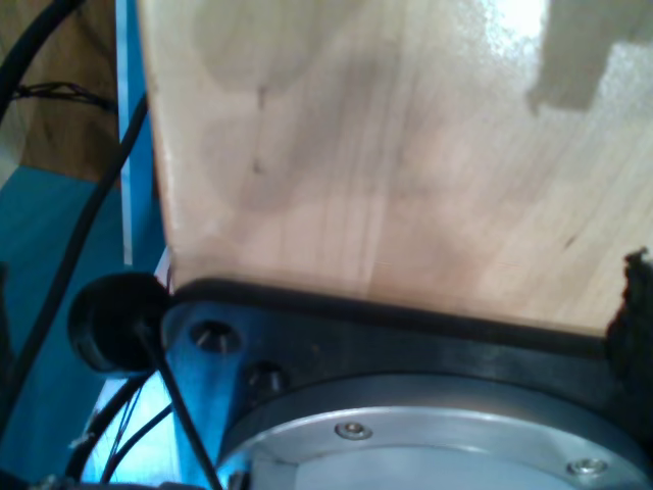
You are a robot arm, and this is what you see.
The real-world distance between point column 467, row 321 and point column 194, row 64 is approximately 76 mm.
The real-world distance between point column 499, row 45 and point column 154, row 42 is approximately 52 mm.
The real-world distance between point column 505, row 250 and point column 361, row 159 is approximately 34 mm.
